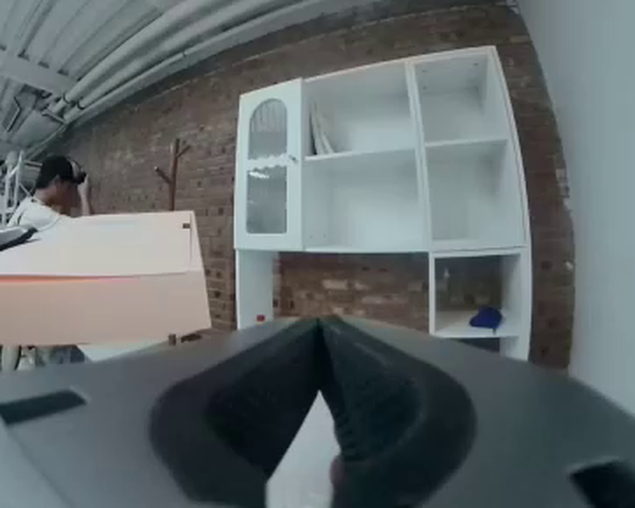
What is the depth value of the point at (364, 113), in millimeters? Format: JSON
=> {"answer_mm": 1026}
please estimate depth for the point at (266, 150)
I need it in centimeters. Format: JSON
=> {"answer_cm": 94.3}
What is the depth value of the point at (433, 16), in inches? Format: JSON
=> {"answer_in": 35.9}
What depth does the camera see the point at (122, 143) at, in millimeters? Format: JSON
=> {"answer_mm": 1882}
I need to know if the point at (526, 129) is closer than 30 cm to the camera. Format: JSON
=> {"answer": false}
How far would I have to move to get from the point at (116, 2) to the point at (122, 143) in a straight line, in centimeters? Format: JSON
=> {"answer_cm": 117.4}
